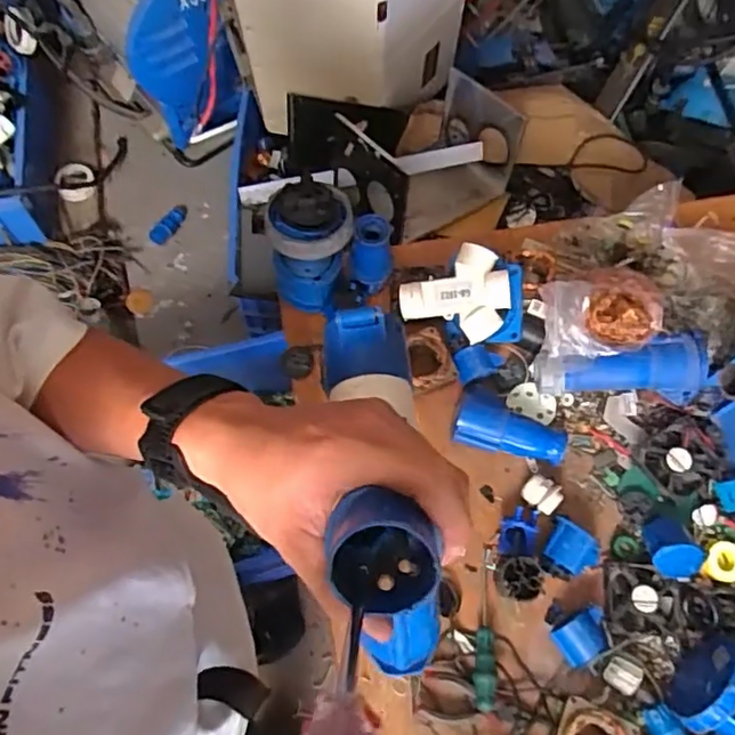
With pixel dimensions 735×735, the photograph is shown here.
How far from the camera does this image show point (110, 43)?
156.8 centimetres

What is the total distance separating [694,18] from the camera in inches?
61.30

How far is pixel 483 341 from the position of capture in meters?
0.870

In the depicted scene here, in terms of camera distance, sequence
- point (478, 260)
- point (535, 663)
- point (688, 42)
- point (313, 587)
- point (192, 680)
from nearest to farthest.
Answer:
point (313, 587) → point (192, 680) → point (535, 663) → point (478, 260) → point (688, 42)

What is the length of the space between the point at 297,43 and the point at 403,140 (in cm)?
32.9

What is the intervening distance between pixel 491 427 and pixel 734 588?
1.141 feet

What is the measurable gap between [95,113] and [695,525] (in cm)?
186.3

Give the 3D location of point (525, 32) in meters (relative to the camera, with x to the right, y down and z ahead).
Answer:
(0.418, -0.887, 1.711)

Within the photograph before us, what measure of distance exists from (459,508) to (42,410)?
0.258 metres

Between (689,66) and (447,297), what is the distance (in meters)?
1.048

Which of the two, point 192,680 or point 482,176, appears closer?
point 192,680

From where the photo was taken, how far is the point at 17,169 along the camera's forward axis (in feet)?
5.436

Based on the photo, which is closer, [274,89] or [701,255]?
[701,255]

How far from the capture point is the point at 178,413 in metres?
0.333

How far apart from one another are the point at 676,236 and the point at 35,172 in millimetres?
1721

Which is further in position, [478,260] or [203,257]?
[203,257]

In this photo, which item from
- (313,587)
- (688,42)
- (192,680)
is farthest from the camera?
(688,42)

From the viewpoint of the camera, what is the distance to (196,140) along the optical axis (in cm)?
178.8

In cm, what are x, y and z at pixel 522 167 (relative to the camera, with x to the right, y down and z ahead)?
(34.1, -44.2, 142.7)

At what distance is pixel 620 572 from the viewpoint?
0.790 m

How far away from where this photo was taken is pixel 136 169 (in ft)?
6.098

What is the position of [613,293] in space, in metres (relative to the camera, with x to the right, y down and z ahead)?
(0.295, -0.088, 0.776)

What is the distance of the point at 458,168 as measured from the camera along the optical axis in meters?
1.371
